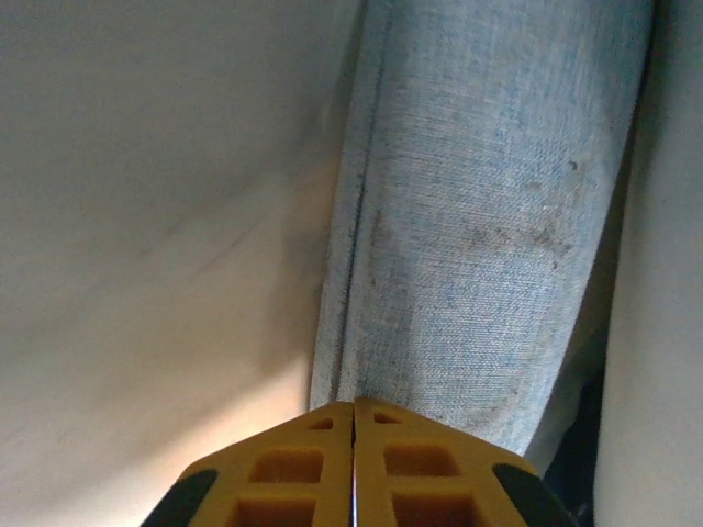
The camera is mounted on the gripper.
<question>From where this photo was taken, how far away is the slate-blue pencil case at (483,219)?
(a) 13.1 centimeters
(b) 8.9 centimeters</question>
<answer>b</answer>
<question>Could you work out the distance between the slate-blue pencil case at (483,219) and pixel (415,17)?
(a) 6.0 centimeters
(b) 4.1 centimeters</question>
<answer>b</answer>
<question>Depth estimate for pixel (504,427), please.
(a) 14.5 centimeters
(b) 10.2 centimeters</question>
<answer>b</answer>
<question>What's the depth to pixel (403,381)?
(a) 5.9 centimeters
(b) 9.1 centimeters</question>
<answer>b</answer>
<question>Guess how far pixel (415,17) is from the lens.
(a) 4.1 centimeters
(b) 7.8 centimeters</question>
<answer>b</answer>
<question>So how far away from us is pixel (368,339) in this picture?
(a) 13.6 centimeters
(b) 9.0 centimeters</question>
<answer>b</answer>
